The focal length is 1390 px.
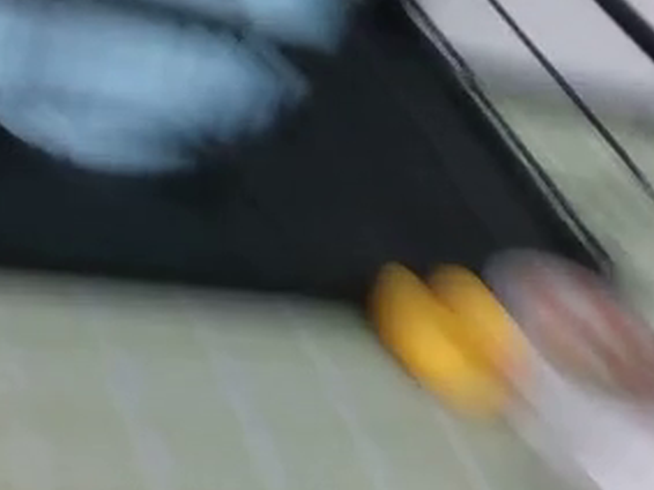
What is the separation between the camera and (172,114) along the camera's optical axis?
64.3cm

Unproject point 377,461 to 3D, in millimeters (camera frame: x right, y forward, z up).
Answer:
(21, 574, -89)

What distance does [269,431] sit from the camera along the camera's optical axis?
1.837 feet

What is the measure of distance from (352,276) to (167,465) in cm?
15.3

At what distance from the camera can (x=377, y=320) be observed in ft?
2.124

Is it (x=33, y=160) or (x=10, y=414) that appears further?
(x=33, y=160)

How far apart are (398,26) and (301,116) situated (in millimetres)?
166

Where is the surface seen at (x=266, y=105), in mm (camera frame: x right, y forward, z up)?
(-30, 703, 71)

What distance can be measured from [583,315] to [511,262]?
0.148 feet

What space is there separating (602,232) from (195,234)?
1.024ft

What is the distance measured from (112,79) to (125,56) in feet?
0.040

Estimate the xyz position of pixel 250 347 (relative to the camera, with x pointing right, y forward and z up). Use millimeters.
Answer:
(-33, 599, -44)

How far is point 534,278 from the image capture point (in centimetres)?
68.4

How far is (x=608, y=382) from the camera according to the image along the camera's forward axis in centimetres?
64.2

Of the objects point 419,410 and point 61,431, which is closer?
point 61,431

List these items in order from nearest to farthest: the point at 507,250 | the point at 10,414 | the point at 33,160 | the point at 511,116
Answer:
the point at 10,414 → the point at 33,160 → the point at 507,250 → the point at 511,116

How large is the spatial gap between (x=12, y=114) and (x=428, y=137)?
260 millimetres

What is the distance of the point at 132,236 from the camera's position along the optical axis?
587 mm

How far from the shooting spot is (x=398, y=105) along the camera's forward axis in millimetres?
798

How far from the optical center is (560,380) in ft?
2.016

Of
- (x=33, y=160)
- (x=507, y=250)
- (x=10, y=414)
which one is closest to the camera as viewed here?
(x=10, y=414)

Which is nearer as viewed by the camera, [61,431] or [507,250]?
[61,431]

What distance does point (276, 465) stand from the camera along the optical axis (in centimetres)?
54.5
